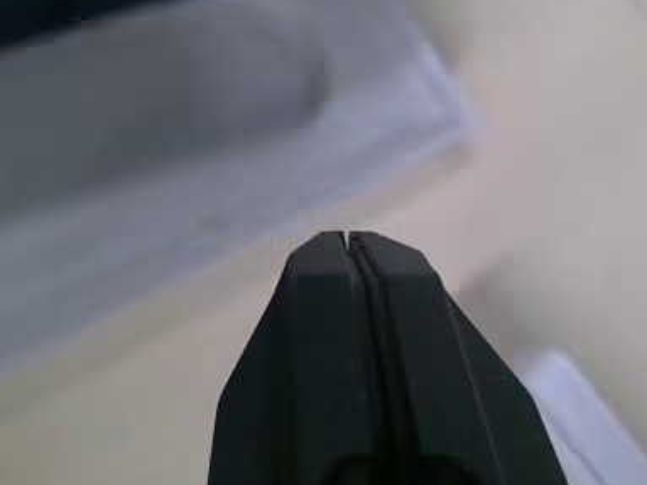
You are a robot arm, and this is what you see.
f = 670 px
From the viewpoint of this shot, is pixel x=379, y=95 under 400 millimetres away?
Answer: Yes
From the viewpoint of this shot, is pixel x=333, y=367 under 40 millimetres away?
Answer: No
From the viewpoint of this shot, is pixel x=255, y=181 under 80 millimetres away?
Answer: No
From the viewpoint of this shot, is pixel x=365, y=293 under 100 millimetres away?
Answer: Yes
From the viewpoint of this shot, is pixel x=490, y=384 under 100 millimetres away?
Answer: Yes
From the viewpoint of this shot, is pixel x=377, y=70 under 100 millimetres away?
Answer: No
